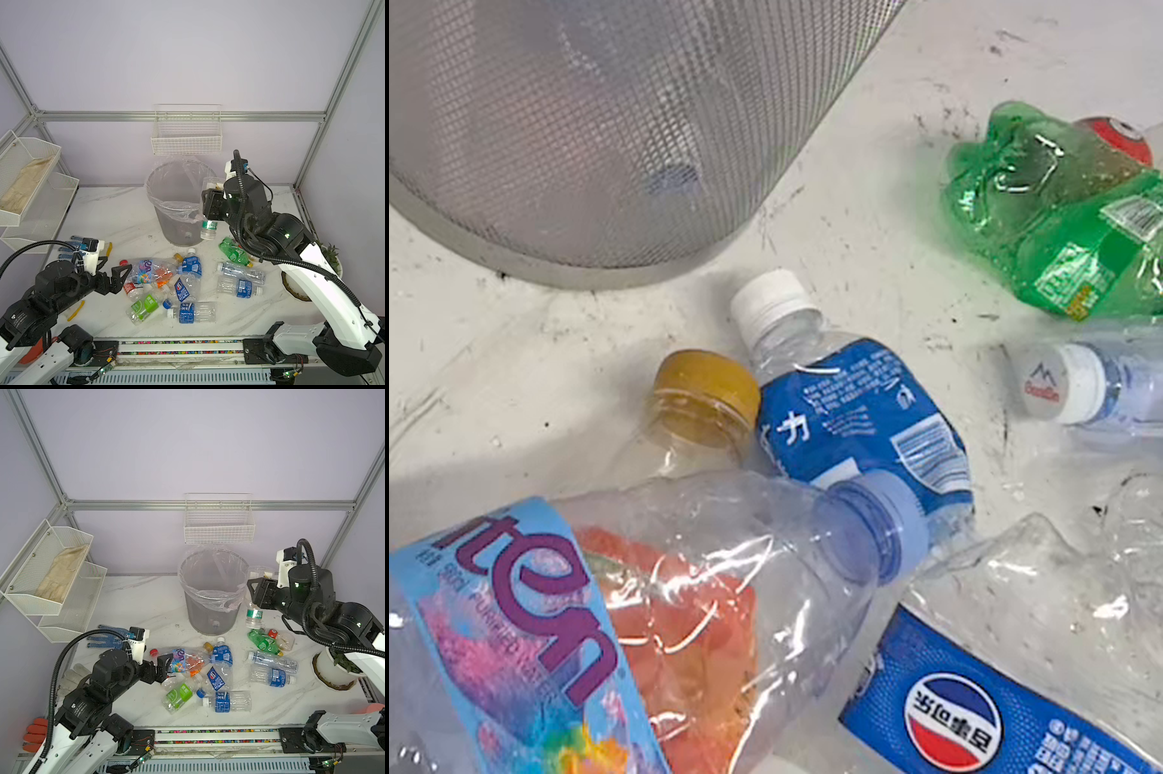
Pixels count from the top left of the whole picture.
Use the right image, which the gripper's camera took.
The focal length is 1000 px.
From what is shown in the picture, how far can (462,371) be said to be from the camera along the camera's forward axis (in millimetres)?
376

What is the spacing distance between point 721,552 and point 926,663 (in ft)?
0.26

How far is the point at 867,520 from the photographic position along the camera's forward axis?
0.32 m

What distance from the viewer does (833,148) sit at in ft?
1.72

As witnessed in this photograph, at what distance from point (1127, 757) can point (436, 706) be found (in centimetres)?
19.8

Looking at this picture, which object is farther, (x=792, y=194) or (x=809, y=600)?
(x=792, y=194)

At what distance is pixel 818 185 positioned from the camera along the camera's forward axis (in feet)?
1.66

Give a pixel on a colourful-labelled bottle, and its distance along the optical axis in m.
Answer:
(533, 683), 0.245 m

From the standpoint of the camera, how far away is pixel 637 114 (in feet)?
1.10

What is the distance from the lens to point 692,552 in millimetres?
291

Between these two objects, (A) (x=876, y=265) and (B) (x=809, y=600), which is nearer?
(B) (x=809, y=600)

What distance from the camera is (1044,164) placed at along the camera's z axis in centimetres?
47.6

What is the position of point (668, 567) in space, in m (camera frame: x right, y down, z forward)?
(-0.032, 0.047, 0.284)

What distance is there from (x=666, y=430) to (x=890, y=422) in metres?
0.08

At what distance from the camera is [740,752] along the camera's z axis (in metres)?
0.28

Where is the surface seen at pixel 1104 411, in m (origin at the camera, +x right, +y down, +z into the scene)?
(0.133, 0.008, 0.459)

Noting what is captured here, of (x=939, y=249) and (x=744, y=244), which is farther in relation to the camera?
(x=939, y=249)

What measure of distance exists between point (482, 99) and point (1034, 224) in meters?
0.27
